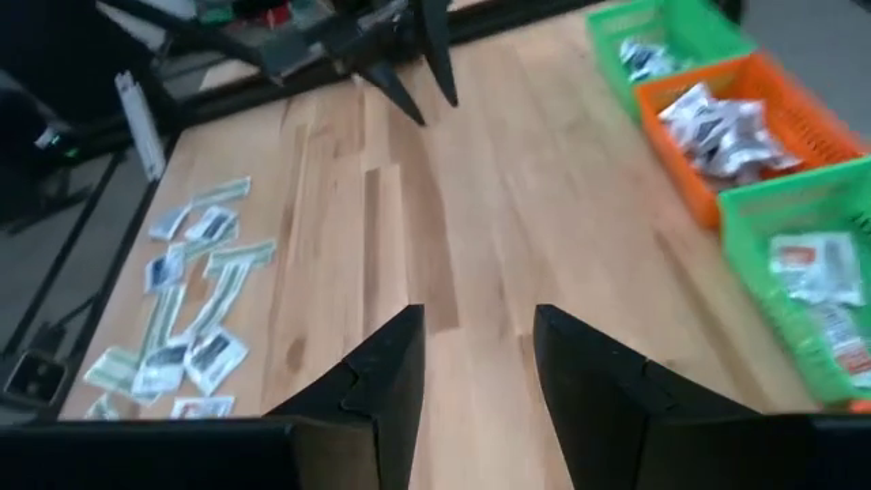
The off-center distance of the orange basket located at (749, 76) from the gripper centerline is 272 mm to the right.
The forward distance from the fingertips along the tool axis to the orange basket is 338 mm.
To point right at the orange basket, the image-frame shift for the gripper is up.
